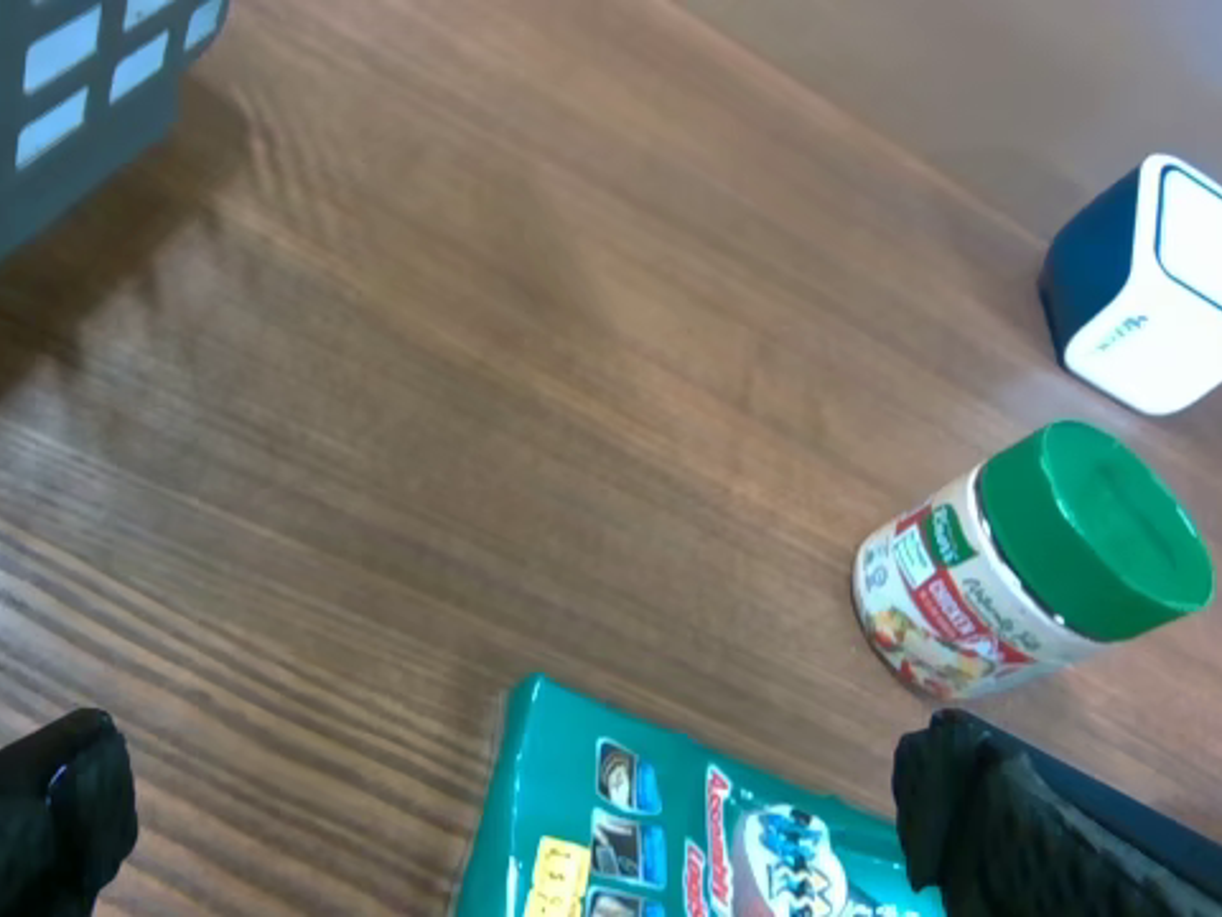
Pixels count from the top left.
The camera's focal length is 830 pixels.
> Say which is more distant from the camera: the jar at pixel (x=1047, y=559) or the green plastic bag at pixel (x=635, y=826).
I'd go with the jar.
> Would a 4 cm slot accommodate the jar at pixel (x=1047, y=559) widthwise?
No
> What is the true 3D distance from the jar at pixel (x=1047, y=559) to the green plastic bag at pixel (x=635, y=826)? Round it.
14 cm
